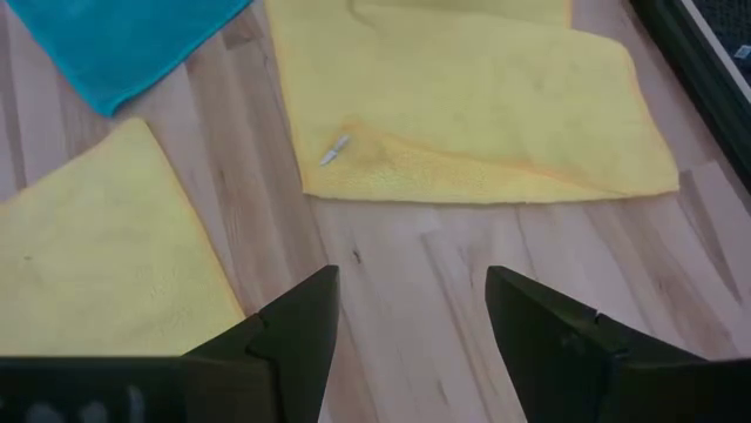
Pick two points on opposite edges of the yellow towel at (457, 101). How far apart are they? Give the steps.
True size ≈ 30.7 cm
Endpoints: (285, 101), (643, 101)
Size in the image = 643 - 285 = 358 px
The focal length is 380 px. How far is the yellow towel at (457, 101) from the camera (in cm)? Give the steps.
Depth = focal length · true size / size in the image = 380 · 30.7 / 358 = 32.6 cm
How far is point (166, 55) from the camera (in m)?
0.37
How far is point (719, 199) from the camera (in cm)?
29.0
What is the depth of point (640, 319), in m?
0.28
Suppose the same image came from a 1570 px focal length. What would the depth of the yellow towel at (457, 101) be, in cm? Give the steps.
Depth = focal length · true size / size in the image = 1570 · 30.7 / 358 = 134.6 cm
